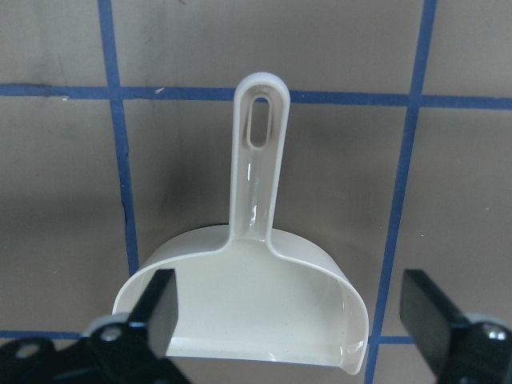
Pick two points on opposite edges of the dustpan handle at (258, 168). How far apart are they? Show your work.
True size ≈ 13.7 cm
Opposite edges: (256, 239), (262, 73)
Size in the image = √((262 - 256)² + (239 - 73)²) = 166 px
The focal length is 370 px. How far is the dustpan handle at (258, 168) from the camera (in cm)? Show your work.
Depth = focal length × true size / size in the image = 370 × 13.7 / 166 = 30.5 cm
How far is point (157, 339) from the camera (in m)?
0.112
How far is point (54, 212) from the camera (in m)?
0.319
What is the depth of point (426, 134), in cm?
29.9
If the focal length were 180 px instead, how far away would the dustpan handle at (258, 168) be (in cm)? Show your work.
Depth = focal length × true size / size in the image = 180 × 13.7 / 166 = 14.9 cm
